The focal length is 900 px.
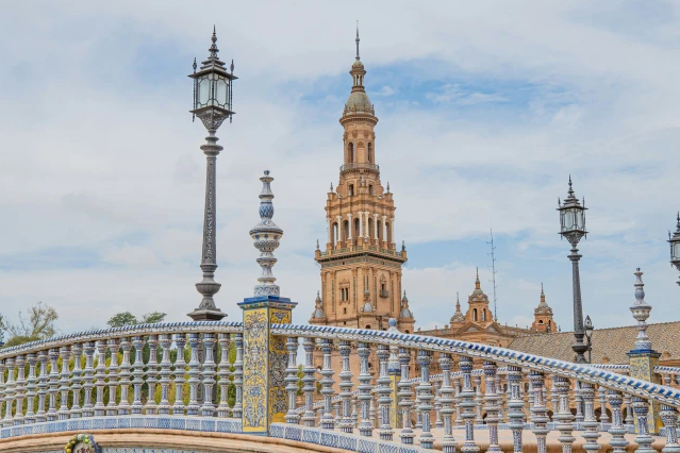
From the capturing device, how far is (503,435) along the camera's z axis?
1027cm

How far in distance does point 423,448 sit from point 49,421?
4988 millimetres

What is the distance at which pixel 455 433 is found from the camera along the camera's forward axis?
10.1m

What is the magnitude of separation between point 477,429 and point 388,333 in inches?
188

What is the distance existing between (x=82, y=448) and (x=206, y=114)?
4200 mm

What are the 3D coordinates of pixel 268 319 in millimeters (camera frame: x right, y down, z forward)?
(-621, 811, 7854)

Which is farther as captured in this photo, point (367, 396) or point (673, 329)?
point (673, 329)

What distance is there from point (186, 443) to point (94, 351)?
1.84 meters

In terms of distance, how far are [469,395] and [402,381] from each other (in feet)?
1.74

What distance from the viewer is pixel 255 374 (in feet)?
25.8

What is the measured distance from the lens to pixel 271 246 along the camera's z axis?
8.24m

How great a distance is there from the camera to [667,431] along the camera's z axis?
210 inches

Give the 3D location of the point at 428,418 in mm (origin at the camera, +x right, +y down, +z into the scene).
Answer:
(637, 1387, 6534)

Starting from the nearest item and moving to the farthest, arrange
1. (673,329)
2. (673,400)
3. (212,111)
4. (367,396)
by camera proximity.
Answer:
(673,400) < (367,396) < (212,111) < (673,329)

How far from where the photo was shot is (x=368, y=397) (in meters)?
7.10

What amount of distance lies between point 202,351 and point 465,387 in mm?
3123

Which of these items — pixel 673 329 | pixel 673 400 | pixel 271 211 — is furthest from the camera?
pixel 673 329

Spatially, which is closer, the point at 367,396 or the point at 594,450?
the point at 594,450

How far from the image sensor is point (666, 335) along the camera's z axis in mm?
59412

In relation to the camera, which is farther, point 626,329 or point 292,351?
point 626,329

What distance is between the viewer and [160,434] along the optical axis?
8.58m

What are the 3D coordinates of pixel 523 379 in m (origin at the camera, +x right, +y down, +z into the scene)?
(1.27, 1.06, 6.30)

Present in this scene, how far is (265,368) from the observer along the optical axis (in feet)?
25.6
